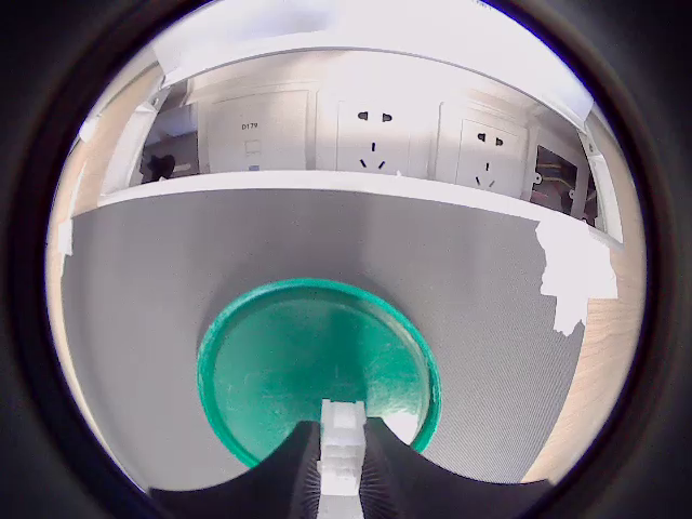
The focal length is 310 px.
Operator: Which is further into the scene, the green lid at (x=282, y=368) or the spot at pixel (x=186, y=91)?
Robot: The spot at pixel (x=186, y=91)
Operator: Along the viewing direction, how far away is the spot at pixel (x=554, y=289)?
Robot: 0.091m
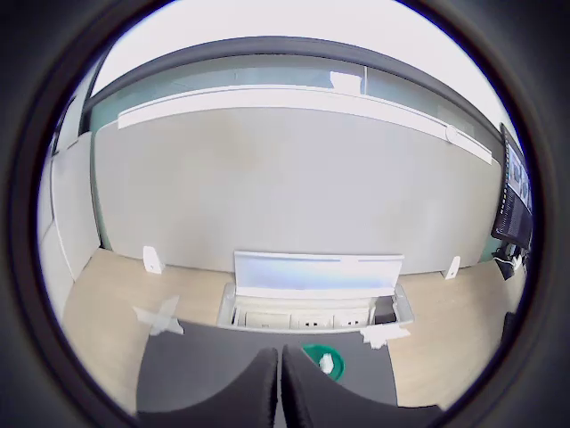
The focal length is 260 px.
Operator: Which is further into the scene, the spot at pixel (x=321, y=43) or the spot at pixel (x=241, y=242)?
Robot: The spot at pixel (x=241, y=242)
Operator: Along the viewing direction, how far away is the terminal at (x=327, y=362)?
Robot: 0.300m
